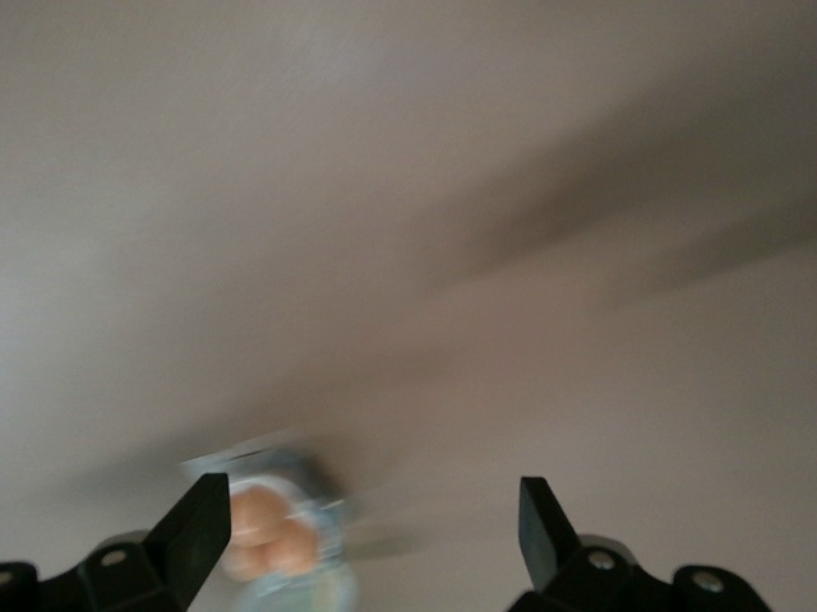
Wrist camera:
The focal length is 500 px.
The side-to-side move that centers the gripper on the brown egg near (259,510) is 10.1 cm to the left.
